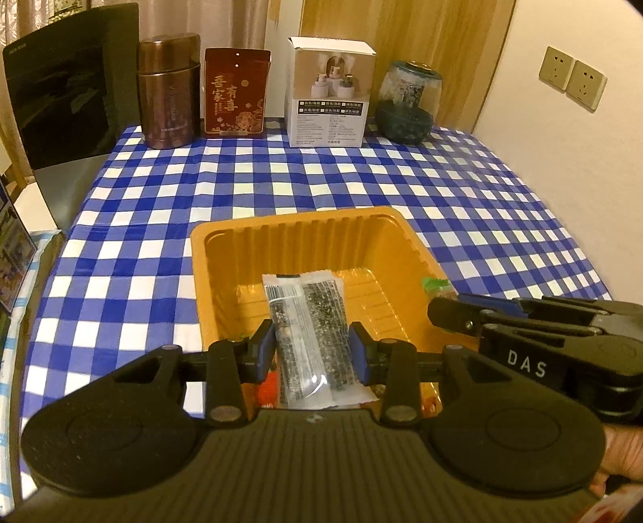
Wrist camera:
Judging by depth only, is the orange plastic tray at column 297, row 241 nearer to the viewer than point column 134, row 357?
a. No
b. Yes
a.

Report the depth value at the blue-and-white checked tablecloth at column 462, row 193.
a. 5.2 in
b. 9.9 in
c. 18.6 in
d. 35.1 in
c.

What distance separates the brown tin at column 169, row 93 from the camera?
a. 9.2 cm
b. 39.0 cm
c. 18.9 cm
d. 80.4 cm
b.

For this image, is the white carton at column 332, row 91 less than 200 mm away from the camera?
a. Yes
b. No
b.

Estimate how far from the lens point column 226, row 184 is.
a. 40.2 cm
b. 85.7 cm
a.

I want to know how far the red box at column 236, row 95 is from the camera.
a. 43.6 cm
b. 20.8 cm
a.

